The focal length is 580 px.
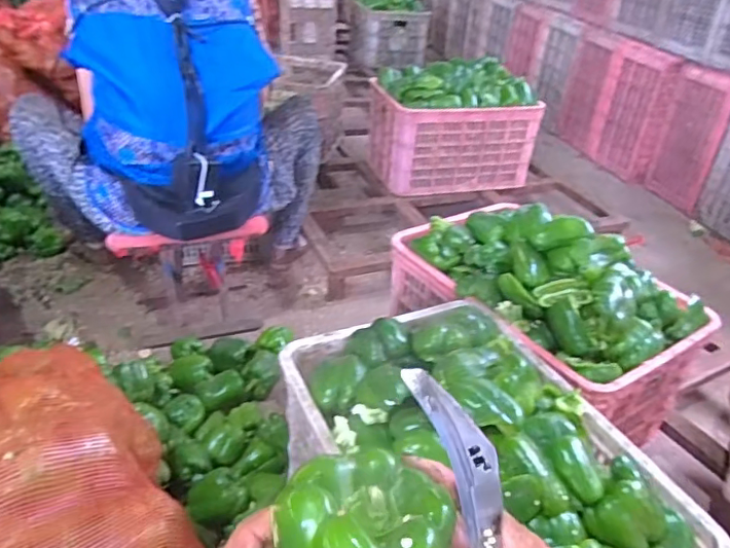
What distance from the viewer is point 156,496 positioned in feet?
2.31

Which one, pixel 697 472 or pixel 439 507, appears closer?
pixel 439 507

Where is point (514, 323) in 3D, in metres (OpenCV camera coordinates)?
(0.235, 0.079, 0.897)

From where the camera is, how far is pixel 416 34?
104.07 inches

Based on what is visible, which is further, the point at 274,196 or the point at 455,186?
the point at 455,186

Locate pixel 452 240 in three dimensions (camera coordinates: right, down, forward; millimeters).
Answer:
(157, -57, 1030)

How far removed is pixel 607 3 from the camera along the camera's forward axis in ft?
6.53

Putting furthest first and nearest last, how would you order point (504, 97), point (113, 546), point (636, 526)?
point (504, 97)
point (113, 546)
point (636, 526)

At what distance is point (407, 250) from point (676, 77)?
1214mm

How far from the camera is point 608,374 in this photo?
32.11 inches

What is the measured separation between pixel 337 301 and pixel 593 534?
40.78 inches

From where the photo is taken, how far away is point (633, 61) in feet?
6.14

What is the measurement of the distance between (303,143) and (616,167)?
3.699ft

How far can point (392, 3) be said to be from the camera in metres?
2.63

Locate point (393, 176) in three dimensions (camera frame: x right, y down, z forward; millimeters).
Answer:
(87, -288, 1771)

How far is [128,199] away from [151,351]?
36.7cm

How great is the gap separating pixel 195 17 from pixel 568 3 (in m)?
1.59

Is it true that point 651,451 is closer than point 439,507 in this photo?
No

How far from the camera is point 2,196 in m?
1.68

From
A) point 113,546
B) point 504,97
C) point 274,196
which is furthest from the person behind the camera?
point 504,97

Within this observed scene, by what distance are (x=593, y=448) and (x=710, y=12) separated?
1.48m

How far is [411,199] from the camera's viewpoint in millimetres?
1791

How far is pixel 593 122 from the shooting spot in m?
2.08
